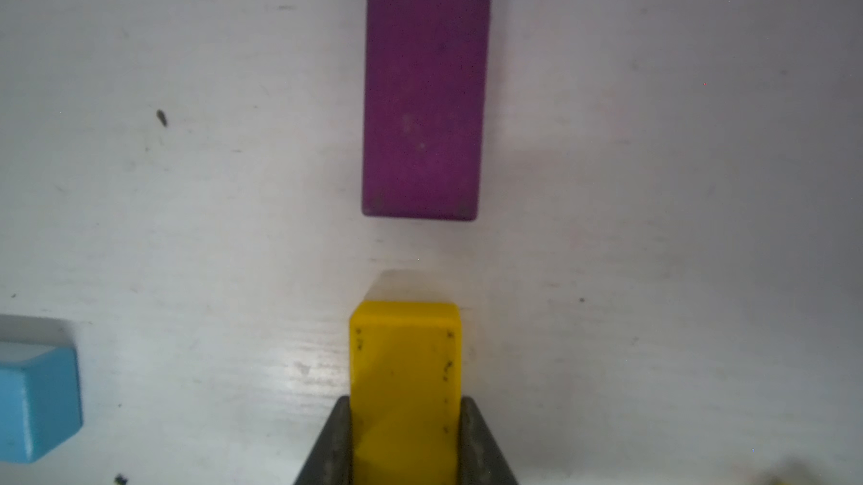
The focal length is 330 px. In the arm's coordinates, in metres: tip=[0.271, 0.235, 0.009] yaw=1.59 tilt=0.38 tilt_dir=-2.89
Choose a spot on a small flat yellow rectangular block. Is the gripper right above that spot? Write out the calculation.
Small flat yellow rectangular block: at (405, 354)
Spot straight below the gripper: (403, 414)
Offset right in the image ≈ 0.001 m
Offset up in the image ≈ 0.023 m
Image right, in the arm's axes = (cos(yaw), sin(yaw)) = (cos(1.59), sin(1.59)) = (-0.019, 1.000)
Image up, in the arm's axes = (-sin(yaw), cos(yaw)) = (-1.000, -0.019)
Move = offset right × image right + offset up × image up = 0.001 × (-0.019, 1.000) + 0.023 × (-1.000, -0.019) = (-0.023, 0.001) m
New position = tip + move = (0.271, 0.235) + (-0.023, 0.001) = (0.248, 0.236) m
Distance to move = √((-0.023)² + 0.001²) = 0.023 m
Lined up (within 0.02 m)? 0.023 ≥ 0.02, so no
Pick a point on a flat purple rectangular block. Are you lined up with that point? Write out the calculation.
Flat purple rectangular block: at (422, 82)
Spot straight below the gripper: (403, 414)
Offset right in the image ≈ 0.005 m
Offset up in the image ≈ 0.084 m
Image right, in the arm's axes = (cos(yaw), sin(yaw)) = (cos(1.59), sin(1.59)) = (-0.019, 1.000)
Image up, in the arm's axes = (-sin(yaw), cos(yaw)) = (-1.000, -0.019)
Move = offset right × image right + offset up × image up = 0.005 × (-0.019, 1.000) + 0.084 × (-1.000, -0.019) = (-0.084, 0.003) m
New position = tip + move = (0.271, 0.235) + (-0.084, 0.003) = (0.187, 0.238) m
Distance to move = √((-0.084)² + 0.003²) = 0.084 m
Lined up (within 0.02 m)? 0.084 ≥ 0.02, so no
